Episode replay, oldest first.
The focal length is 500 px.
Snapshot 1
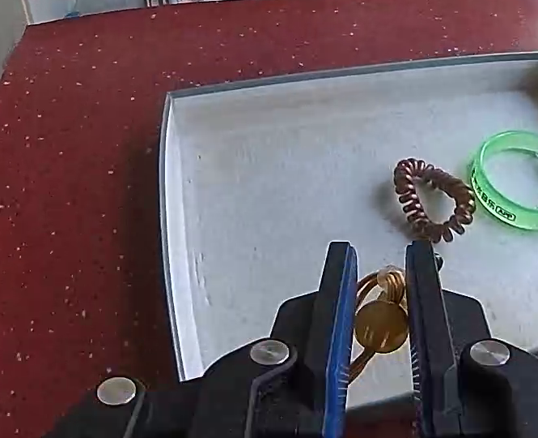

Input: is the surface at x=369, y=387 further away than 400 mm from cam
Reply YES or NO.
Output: NO.
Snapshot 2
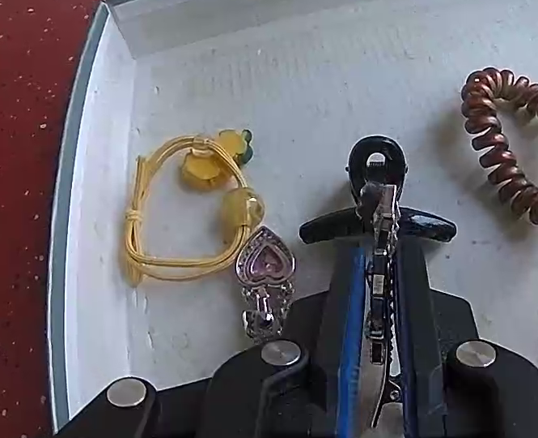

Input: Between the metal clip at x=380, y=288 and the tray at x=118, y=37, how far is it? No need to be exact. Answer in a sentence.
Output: Between the tray at x=118, y=37 and the metal clip at x=380, y=288, the distance is 154 mm.
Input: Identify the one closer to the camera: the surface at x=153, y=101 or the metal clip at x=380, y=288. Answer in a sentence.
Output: Comparing the surface at x=153, y=101 and the metal clip at x=380, y=288, the smaller distance from the camera belongs to the metal clip at x=380, y=288.
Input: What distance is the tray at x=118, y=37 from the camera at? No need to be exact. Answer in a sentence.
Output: In camera coordinates, the tray at x=118, y=37 has a depth of 199 mm.
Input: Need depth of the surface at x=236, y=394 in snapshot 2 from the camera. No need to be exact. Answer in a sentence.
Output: The distance between the camera and the surface at x=236, y=394 in snapshot 2 comes out to 76 mm.
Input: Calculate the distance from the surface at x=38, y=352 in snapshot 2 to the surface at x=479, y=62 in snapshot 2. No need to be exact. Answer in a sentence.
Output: The distance separating the surface at x=38, y=352 in snapshot 2 and the surface at x=479, y=62 in snapshot 2 is roughly 197 mm.
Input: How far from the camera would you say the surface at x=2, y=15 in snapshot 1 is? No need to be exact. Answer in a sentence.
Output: The distance between the camera and the surface at x=2, y=15 in snapshot 1 comes out to 808 mm.
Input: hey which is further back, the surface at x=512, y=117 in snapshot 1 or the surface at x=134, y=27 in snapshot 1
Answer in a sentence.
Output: Of the surface at x=512, y=117 in snapshot 1 and the surface at x=134, y=27 in snapshot 1, the one farther from the camera is the surface at x=134, y=27 in snapshot 1.
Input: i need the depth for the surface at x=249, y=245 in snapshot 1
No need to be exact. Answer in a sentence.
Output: From where the picture was taken, the surface at x=249, y=245 in snapshot 1 is about 276 mm away.
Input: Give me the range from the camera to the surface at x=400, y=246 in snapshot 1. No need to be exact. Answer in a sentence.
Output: Looking through the camera, the surface at x=400, y=246 in snapshot 1 is about 266 mm away.
